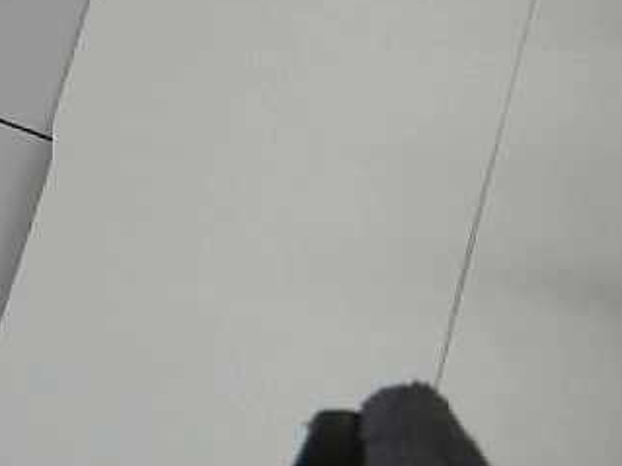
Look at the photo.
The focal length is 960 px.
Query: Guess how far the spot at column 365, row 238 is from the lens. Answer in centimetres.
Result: 70.1
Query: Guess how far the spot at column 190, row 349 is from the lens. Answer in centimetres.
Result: 81.3
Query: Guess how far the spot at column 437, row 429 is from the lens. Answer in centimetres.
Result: 10.8
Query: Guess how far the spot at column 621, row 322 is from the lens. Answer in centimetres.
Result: 53.9
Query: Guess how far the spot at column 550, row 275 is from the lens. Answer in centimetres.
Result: 58.0
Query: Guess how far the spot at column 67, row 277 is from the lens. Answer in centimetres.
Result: 98.2
